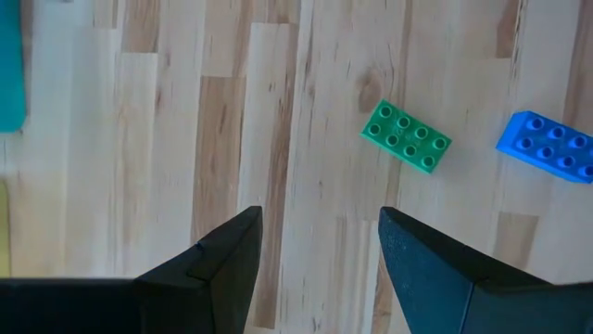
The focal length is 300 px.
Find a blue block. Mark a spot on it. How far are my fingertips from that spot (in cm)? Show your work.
Where the fingertips would meet: at (326, 222), depth ≈ 11.0 cm
Blue block: at (544, 143), depth ≈ 22.4 cm
Forward = object depth − fingertip depth = 22.4 − 11.0 = 11.4 cm
Right of the fingertips ≈ 17.6 cm
Down from the fingertips ≈ -3.9 cm
Total distance = √(forward² + right² + down²) = √(11.4² + 17.6² + (-3.9)²) = 21.3 cm
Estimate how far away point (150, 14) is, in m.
0.278
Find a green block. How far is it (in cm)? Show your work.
Position in the image: (394, 130)
Edges: (371, 117), (440, 158)
Apparent span = √((440 − 371)² + (158 − 117)²) = 80 px
Physical span ≈ 6.3 cm
Distance from the camera = focal length × physical span / apparent span = 300 × 6.3 / 80 = 23.6 cm
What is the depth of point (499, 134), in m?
0.246
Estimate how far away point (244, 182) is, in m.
0.274
